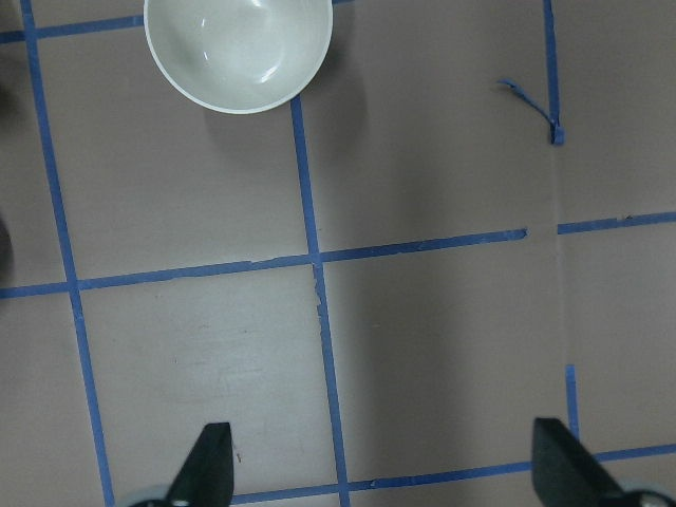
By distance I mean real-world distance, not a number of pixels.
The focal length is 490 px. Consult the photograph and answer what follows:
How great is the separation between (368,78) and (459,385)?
0.314 meters

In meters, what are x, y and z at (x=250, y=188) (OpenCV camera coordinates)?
(-0.087, -0.065, 0.473)

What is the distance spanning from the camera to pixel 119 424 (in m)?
0.496

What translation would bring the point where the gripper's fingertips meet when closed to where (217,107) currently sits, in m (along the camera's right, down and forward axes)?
(-0.114, -0.179, 0.241)

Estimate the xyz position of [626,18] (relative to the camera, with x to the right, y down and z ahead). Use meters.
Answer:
(0.269, -0.223, 0.459)

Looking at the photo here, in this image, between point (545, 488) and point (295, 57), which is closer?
point (545, 488)

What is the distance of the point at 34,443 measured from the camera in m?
0.497

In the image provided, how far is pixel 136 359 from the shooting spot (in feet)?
1.605

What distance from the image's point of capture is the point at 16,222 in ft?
1.557

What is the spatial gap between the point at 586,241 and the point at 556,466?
15.81 inches

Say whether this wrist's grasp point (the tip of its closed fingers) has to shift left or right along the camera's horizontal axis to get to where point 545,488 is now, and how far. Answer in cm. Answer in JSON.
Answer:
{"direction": "right", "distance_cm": 4.4}

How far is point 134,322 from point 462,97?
38.6 centimetres

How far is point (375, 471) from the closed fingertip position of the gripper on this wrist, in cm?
38.1

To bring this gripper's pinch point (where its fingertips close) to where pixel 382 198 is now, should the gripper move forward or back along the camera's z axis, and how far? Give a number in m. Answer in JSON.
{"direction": "forward", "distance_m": 0.314}

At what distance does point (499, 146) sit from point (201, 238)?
30.1 centimetres

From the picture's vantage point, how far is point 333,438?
19.65 inches

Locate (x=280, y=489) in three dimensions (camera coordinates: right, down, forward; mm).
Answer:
(-62, 241, 504)

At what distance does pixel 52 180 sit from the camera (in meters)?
0.471

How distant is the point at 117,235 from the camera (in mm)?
477

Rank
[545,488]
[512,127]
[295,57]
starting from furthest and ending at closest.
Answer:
[512,127] → [295,57] → [545,488]

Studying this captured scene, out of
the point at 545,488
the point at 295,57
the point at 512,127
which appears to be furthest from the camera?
the point at 512,127

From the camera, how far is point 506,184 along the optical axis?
0.473 meters

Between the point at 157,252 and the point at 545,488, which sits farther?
the point at 157,252

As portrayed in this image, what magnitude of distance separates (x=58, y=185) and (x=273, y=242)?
8.38 inches

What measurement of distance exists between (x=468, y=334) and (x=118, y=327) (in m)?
0.347

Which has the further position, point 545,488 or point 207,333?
point 207,333

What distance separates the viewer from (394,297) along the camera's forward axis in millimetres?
484
